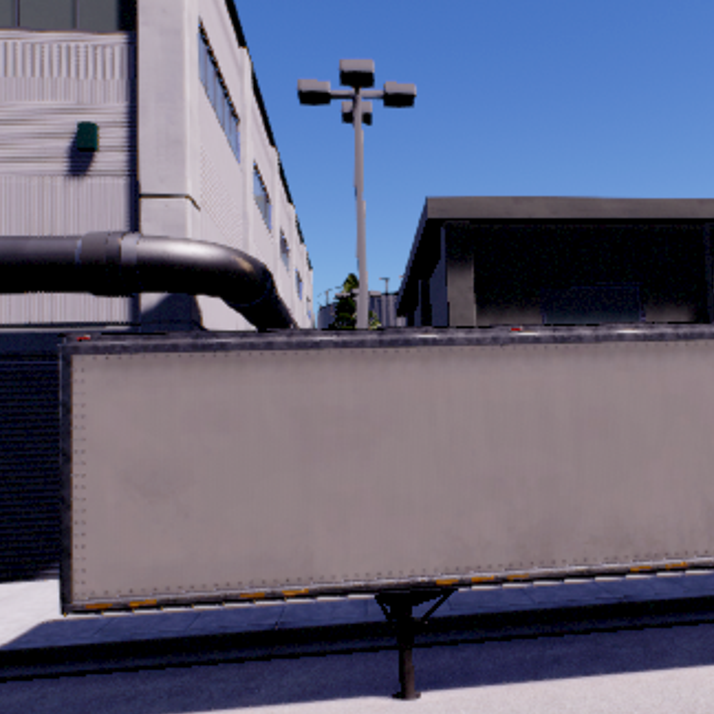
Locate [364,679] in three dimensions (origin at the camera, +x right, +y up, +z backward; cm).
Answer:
(13, -384, -829)

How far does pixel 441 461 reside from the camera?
25.1ft

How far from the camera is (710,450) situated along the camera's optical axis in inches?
300

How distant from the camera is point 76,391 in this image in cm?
776

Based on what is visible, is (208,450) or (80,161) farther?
(80,161)

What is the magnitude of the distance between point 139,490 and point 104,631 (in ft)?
12.9

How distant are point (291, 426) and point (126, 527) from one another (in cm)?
195

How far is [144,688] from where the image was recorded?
8663mm

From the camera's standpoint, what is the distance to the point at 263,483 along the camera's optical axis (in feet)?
25.1

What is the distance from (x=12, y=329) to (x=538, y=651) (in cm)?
1156

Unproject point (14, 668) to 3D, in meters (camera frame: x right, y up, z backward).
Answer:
(-4.30, -4.03, -9.64)

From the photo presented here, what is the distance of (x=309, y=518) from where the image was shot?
7.60 metres

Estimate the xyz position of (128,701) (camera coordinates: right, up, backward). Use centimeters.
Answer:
(-250, -391, -827)

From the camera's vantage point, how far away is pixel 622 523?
7.55 metres

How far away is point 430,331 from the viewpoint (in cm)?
783

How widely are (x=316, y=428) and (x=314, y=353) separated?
809 mm

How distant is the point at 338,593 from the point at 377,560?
1.75 feet

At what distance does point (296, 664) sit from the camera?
29.7ft

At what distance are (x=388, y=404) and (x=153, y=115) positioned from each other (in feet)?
32.7

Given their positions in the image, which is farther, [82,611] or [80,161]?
[80,161]

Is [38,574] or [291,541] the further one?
[38,574]

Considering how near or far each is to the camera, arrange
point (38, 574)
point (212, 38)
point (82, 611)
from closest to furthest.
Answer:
point (82, 611) < point (38, 574) < point (212, 38)

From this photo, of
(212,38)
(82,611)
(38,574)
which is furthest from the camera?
(212,38)
